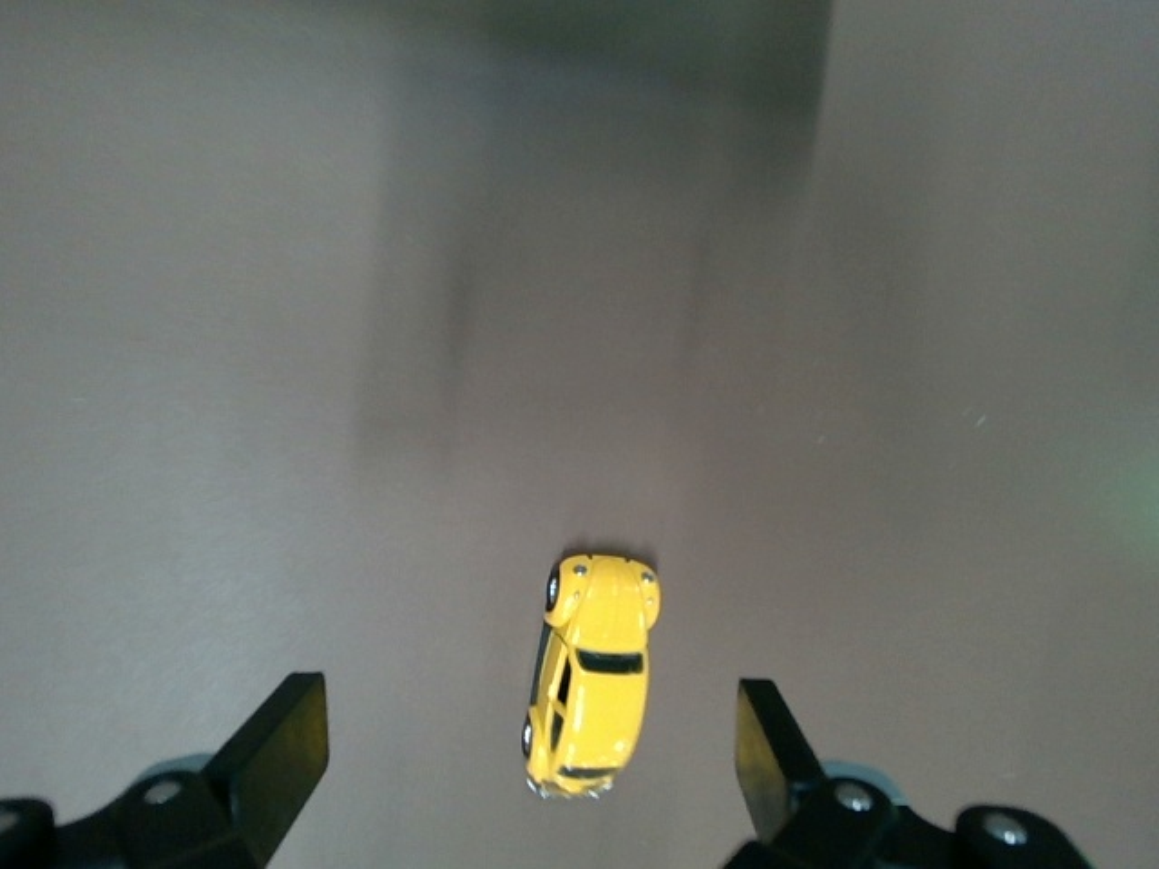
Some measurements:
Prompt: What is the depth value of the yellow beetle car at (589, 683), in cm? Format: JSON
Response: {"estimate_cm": 28.7}

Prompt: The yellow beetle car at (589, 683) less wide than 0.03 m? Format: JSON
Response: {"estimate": false}

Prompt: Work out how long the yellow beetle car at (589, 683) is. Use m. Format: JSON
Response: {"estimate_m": 0.109}

